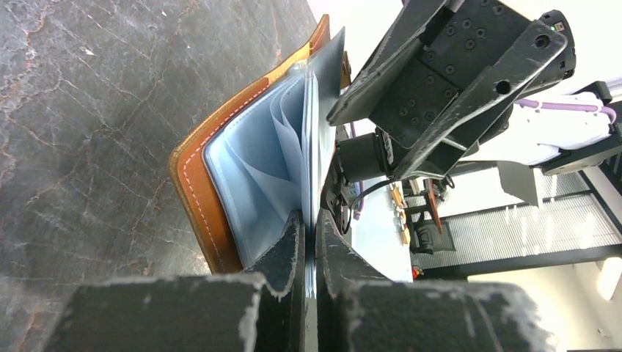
> how far away is the surface at <105, 126> from the camera in this shot
[m]
About 0.148m.
> farther from camera: the surface at <451, 50> than the surface at <494, 180>? True or false?
False.
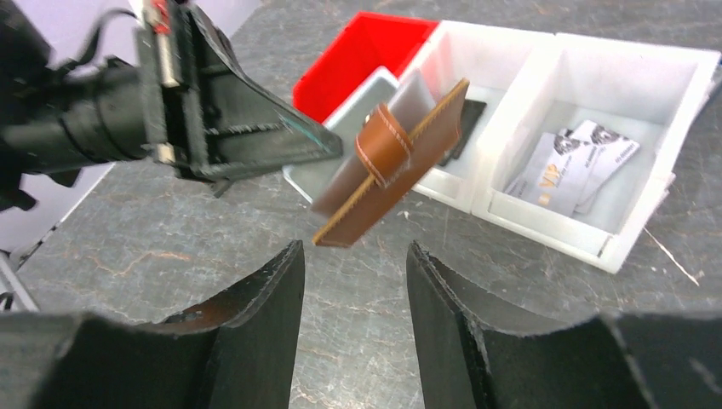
> how far away is the surface at <260, 27> from the camera in this shot
[m]
About 0.695m.
> farther from camera: the surface at <673, 76> than the surface at <58, 87>? True or false?
True.
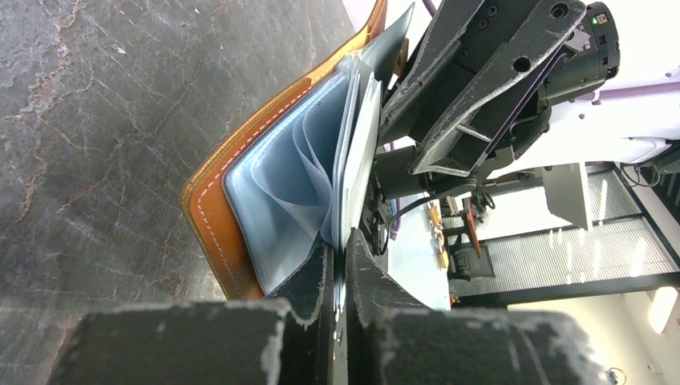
> how far away is the surface at <123, 210> from the camera in this shot
[m]
About 0.136m.
> farther from camera: the surface at <151, 15> than the surface at <55, 241>? True or false?
True.
